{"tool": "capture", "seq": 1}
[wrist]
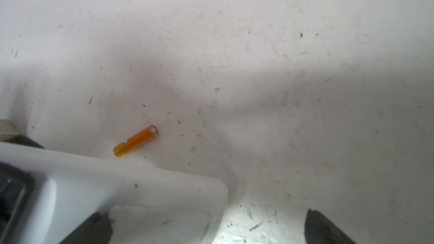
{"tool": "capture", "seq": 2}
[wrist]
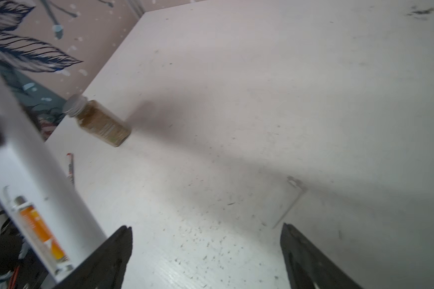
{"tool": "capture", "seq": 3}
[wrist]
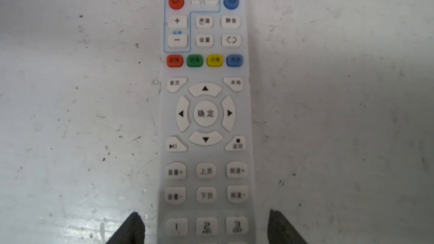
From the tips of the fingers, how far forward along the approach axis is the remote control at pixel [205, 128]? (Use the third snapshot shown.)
1.1 in.
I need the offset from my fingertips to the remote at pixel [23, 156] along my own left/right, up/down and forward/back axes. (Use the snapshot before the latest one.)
4.4 in left, 1.2 in up and 1.1 in forward.
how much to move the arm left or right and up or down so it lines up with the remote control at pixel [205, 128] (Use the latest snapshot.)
0.0 in right and 1.2 in up.
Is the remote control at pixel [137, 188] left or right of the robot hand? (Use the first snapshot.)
Left.
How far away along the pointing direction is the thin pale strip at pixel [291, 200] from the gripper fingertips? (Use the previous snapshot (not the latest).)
3.5 in.
